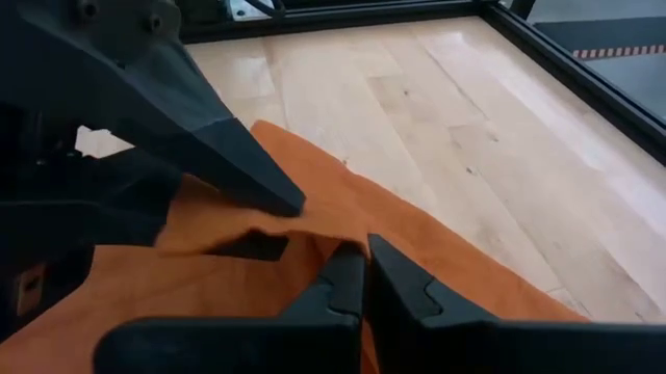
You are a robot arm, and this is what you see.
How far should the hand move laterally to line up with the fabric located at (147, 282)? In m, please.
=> 0.122 m left
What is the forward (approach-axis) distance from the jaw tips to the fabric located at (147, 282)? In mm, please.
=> 70 mm
